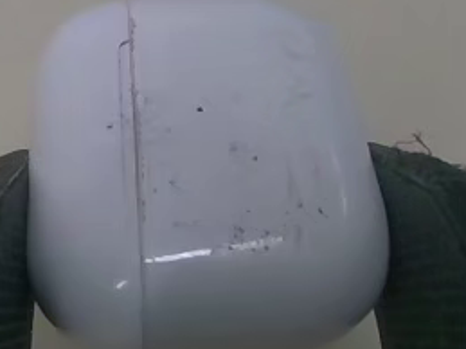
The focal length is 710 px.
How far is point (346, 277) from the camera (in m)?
0.078
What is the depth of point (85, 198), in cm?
8.0
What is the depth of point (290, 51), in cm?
9.4
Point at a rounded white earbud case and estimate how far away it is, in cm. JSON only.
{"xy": [207, 218], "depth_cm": 7.8}
